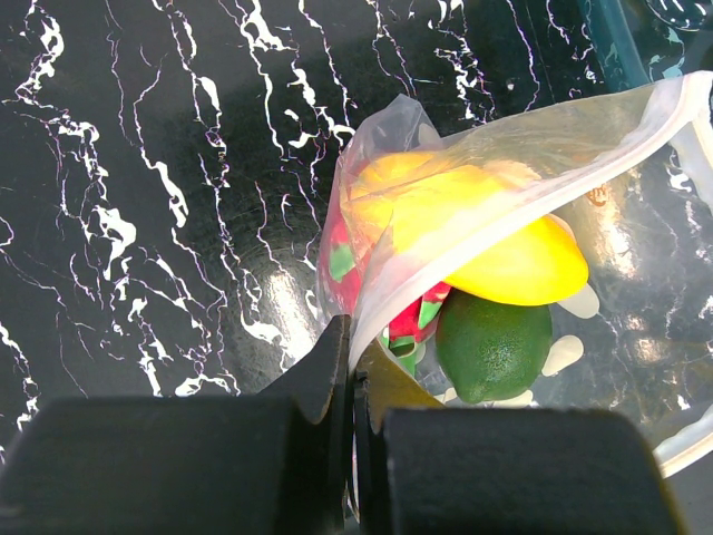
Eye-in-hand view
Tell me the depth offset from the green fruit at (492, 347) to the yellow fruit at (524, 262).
roughly -3.1 centimetres
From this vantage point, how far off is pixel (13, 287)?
roughly 34.7 centimetres
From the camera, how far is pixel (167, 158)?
roughly 33.5 centimetres
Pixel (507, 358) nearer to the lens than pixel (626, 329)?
yes
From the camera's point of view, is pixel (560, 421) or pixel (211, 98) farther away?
pixel (211, 98)
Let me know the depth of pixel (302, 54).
roughly 32.5 centimetres
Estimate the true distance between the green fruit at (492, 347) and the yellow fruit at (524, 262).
roughly 5.6 centimetres
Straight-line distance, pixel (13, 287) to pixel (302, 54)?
roughly 29.5 centimetres
